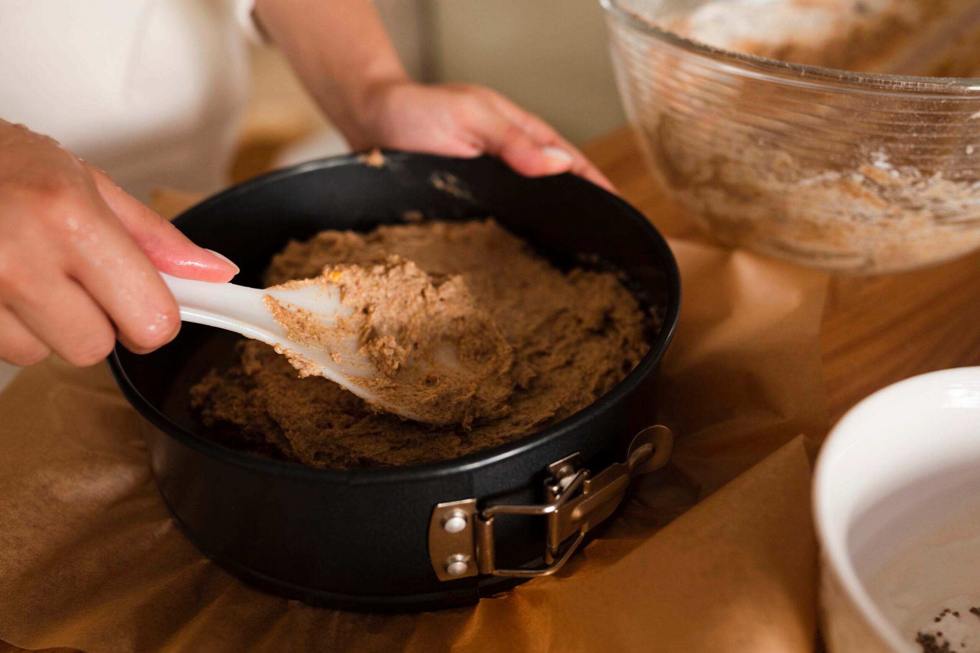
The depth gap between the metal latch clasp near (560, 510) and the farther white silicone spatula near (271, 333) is 5.0 centimeters.
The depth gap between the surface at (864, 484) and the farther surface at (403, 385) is 7.7 centimeters.
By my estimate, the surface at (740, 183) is 43.6 centimeters from the camera.
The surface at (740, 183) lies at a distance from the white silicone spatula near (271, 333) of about 22.1 centimeters.
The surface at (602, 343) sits 41.6 centimeters from the camera.
